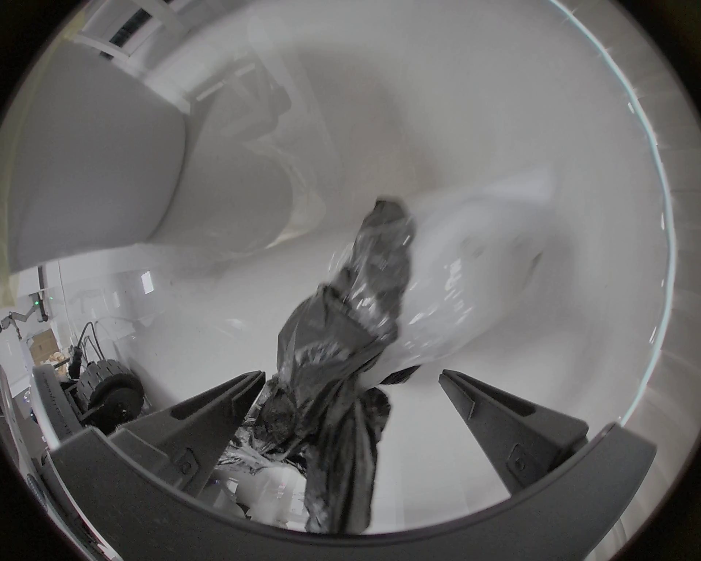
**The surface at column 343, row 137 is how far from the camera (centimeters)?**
12.2 centimeters

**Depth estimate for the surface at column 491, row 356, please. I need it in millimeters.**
142 millimeters

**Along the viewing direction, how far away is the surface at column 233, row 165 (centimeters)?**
13.1 centimeters

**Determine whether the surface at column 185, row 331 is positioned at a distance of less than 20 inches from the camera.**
yes

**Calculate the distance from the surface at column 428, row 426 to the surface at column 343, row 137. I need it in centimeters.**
27.9 centimeters

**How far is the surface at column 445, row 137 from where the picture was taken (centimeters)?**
11.5 centimeters

